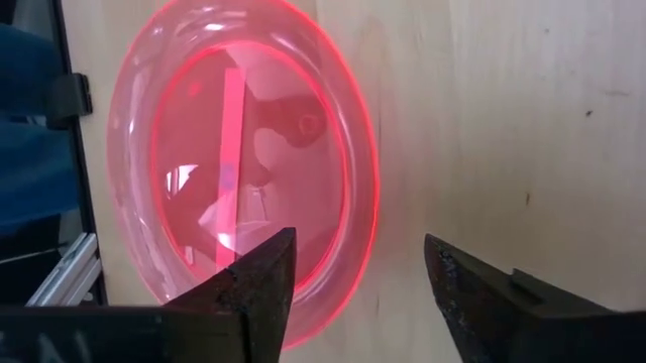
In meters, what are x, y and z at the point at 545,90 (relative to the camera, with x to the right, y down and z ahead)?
(0.062, -0.026, 0.090)

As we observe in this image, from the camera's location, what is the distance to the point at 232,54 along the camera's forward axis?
0.15 m

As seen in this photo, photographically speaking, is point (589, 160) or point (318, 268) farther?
point (318, 268)

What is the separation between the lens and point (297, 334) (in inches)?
5.74

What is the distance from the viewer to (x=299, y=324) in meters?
0.14

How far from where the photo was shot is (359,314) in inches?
5.07

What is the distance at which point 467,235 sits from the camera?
0.345 feet

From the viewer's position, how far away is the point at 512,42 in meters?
0.09

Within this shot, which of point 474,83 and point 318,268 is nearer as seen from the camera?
point 474,83

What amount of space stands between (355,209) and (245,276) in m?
0.06

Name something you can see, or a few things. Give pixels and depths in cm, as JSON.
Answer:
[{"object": "hot pink plate", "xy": [242, 160], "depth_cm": 15.1}]

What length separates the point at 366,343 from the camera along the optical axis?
12.9 cm

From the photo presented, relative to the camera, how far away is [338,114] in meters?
0.12

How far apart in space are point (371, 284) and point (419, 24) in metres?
0.09

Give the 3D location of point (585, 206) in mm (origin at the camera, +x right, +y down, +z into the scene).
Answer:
(72, 6, 89)

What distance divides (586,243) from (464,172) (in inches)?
1.47

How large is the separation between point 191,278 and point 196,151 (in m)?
0.07

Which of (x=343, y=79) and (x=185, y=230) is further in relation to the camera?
(x=185, y=230)
